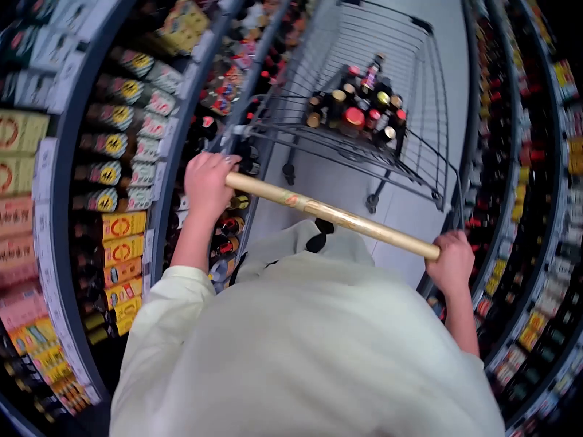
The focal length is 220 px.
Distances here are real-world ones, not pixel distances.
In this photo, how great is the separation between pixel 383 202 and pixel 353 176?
23.3 centimetres

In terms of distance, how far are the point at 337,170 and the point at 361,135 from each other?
1.484ft

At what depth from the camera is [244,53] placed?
26.18 inches

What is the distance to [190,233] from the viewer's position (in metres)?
0.337

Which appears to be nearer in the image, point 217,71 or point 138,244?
point 138,244

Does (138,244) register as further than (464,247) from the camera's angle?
Yes

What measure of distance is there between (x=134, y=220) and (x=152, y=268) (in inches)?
6.63

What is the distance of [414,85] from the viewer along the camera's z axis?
2.210ft

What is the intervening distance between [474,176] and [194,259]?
1.405 metres

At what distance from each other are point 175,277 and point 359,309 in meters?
0.269

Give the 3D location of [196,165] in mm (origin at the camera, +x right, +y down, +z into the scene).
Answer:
(-158, -88, 340)

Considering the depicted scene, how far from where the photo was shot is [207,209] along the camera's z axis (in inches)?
13.31

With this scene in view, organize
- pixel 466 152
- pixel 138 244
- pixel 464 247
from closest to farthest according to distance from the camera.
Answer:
pixel 464 247 → pixel 138 244 → pixel 466 152

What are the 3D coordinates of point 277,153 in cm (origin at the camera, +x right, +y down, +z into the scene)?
(-7.9, -37.2, 123.2)

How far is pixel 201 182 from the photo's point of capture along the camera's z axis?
0.334 meters

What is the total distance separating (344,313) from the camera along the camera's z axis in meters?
0.172

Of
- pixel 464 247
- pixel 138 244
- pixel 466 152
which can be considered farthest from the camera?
pixel 466 152

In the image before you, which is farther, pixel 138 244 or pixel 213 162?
pixel 138 244

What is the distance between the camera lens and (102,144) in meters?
0.310

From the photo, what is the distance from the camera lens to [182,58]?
429 millimetres

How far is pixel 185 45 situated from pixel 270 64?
0.566 meters

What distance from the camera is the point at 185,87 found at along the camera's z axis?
1.472 ft

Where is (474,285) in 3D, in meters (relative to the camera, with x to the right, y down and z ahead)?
(0.857, 0.316, 0.744)
